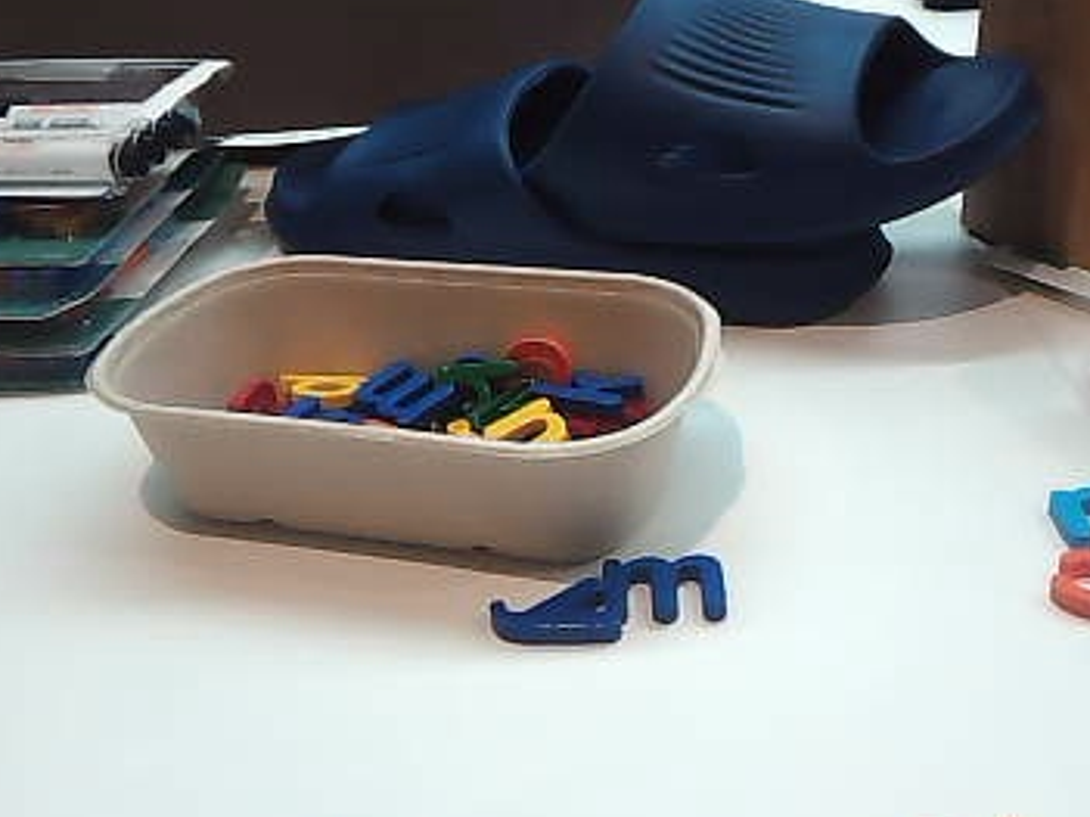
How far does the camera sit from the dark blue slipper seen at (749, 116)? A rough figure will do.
The depth is 50 cm.
